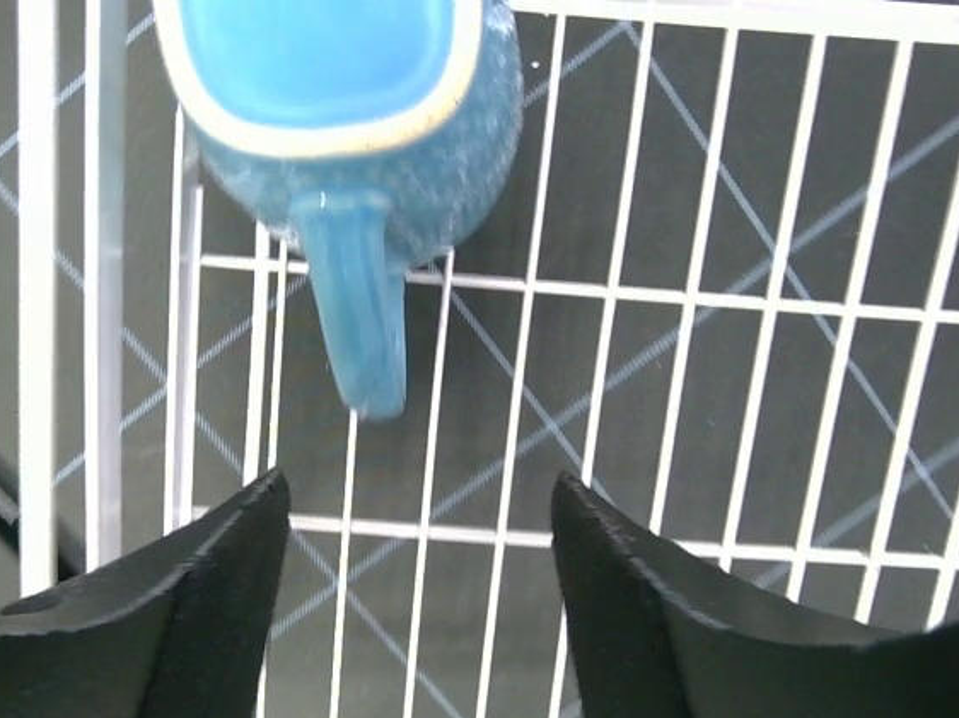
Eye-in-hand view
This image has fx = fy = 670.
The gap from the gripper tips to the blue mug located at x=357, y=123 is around 8 centimeters.
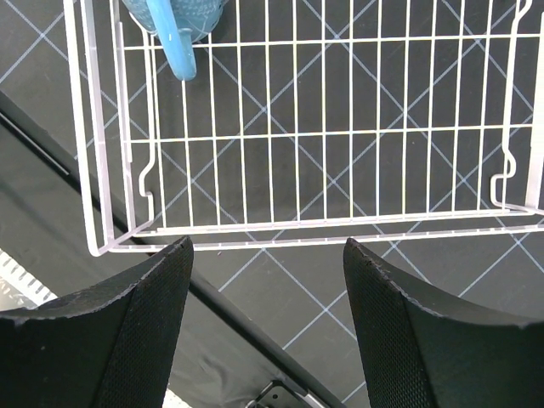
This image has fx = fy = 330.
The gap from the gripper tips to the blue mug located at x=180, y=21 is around 20 centimeters.
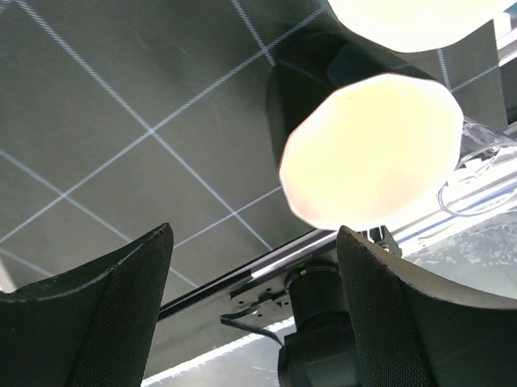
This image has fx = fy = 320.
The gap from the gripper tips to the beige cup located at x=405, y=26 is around 10 centimeters.
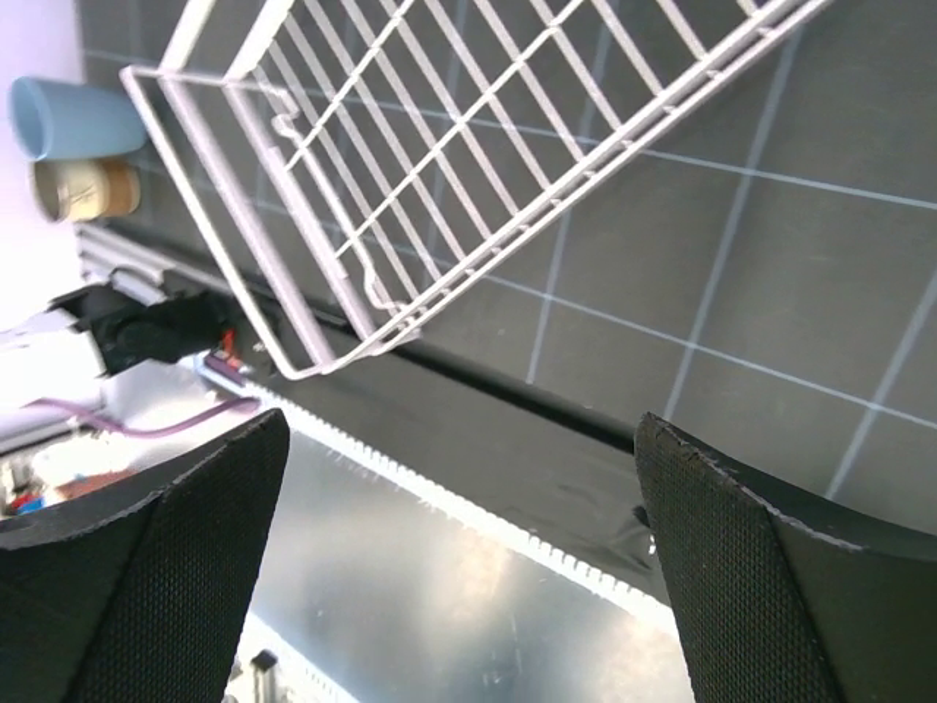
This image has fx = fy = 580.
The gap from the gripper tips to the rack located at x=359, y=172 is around 38 centimeters.
